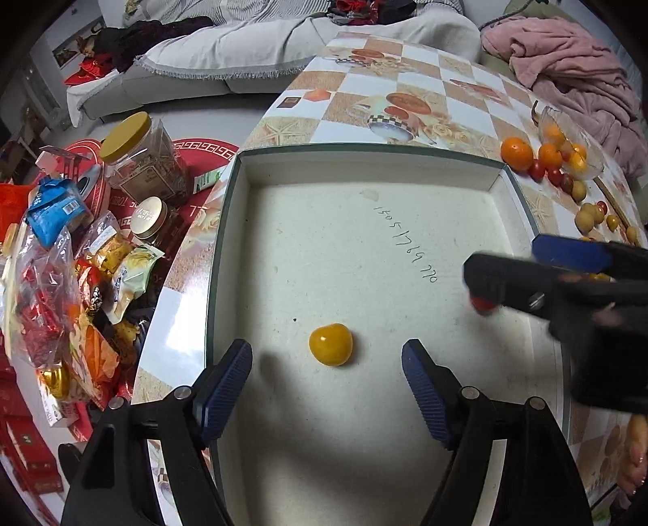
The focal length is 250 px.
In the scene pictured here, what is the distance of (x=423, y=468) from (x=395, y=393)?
5.5 cm

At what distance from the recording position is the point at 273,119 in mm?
210

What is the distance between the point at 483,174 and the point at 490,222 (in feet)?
0.13

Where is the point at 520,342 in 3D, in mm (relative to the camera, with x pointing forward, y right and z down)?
(133, 137, 47)

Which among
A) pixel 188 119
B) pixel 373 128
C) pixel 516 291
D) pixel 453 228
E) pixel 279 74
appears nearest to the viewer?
pixel 516 291

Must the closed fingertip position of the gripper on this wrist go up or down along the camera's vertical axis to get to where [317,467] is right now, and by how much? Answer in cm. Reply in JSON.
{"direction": "down", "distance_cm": 7.2}

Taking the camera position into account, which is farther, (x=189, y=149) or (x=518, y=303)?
(x=189, y=149)

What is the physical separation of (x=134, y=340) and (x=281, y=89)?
3.376 feet

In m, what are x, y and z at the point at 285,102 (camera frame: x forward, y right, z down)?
(0.222, -0.044, -0.188)

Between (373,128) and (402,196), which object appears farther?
(373,128)

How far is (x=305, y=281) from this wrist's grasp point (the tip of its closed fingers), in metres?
0.04

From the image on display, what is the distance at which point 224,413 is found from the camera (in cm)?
7.6

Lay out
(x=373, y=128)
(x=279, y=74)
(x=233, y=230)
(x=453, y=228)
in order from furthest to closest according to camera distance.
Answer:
(x=279, y=74) → (x=373, y=128) → (x=453, y=228) → (x=233, y=230)

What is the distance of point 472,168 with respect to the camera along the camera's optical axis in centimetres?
16.0

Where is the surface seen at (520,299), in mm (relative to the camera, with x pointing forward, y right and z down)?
(66, 66, 8)

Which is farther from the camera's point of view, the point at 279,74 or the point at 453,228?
the point at 279,74

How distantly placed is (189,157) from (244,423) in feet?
1.81

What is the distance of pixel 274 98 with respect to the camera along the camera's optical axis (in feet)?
3.39

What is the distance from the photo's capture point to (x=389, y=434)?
4.58 inches

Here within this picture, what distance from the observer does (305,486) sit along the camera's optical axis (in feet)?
0.34

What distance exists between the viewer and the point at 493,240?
6.32 inches

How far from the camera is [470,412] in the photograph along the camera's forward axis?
0.201 feet

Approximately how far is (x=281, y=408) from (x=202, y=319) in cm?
7.5

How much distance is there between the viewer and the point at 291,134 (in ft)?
0.66

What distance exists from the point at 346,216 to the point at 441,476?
0.18m

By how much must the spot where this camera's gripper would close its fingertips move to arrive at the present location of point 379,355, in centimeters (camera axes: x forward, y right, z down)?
(0.2, 3.0, 0.9)

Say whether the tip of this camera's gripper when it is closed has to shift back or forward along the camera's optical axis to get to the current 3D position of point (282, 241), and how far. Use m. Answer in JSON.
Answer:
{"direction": "forward", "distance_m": 0.027}
